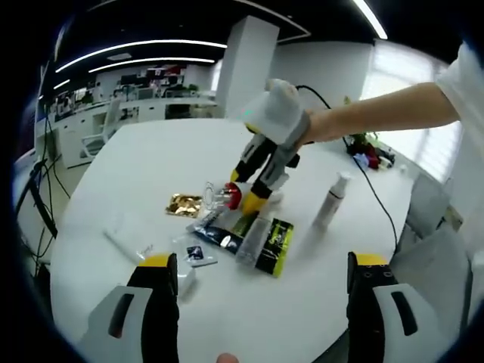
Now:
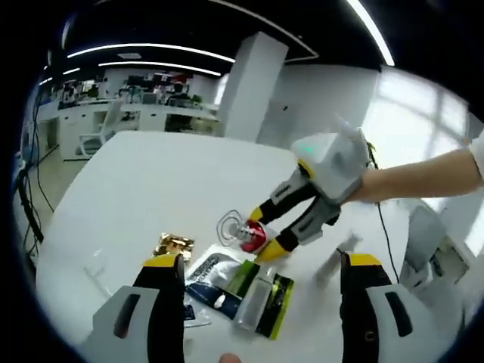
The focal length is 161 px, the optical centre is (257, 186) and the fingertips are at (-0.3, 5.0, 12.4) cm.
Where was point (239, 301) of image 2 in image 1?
[241, 243]
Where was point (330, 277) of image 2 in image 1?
[327, 222]
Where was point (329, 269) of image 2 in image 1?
[325, 213]
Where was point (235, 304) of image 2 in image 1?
[238, 245]
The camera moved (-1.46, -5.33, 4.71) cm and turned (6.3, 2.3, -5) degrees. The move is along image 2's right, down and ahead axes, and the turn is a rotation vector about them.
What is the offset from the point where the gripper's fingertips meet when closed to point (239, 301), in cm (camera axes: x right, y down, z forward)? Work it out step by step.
Match in image 1: (241, 243)
Lens distortion: too large to triangulate
Depth by eye ≈ 18.4 cm
Right of the camera ≈ -2.6 cm
Down from the camera ≈ 16.2 cm
Offset = (right, down, depth) - fingertips = (-2.6, 16.2, 18.4) - (-0.3, 5.0, 12.4) = (-2.3, 11.2, 6.0) cm
Is that point where the fingertips would close? no
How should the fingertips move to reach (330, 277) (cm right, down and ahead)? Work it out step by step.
Match in image 1: (327, 222)
Lens distortion: too large to triangulate
Depth by eye ≈ 24.3 cm
Right of the camera ≈ 13.6 cm
Down from the camera ≈ 16.9 cm
Offset = (right, down, depth) - fingertips = (13.6, 16.9, 24.3) - (-0.3, 5.0, 12.4) = (13.9, 11.9, 11.9) cm
Is that point where the fingertips would close? no
